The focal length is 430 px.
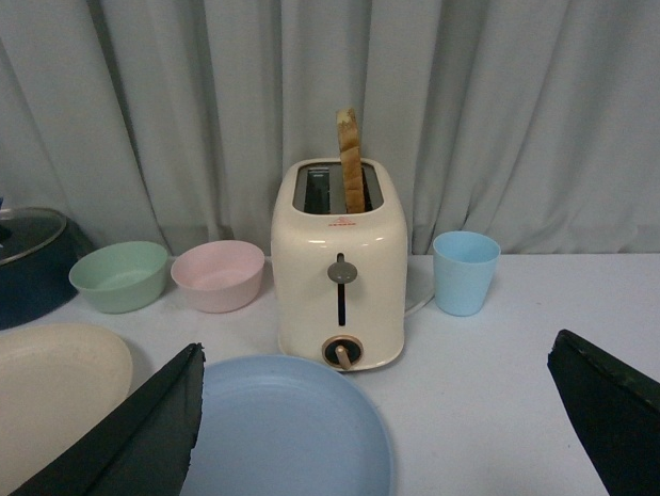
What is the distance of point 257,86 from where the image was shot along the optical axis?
484 mm

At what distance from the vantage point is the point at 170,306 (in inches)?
21.34

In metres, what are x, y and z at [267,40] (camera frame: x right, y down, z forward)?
(-0.069, -0.230, 0.467)

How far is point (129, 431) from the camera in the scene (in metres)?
0.07

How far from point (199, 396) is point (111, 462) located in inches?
1.27

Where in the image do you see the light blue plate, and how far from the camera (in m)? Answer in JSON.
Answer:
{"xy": [287, 438], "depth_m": 0.369}

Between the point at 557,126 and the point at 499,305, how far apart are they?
0.752ft

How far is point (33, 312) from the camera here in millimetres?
522

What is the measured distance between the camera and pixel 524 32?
1.467ft

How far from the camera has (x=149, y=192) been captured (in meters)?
0.57

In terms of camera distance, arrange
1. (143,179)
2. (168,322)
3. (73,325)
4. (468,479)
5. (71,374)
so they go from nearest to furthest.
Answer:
(468,479), (71,374), (73,325), (168,322), (143,179)

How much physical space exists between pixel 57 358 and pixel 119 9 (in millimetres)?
387

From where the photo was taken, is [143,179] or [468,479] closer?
[468,479]

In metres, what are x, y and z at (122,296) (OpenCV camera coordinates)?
(-0.254, 0.059, 0.513)

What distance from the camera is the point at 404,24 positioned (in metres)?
0.45

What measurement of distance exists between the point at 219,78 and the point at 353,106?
0.16 m

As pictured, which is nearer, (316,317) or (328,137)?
(316,317)

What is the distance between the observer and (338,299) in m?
0.38
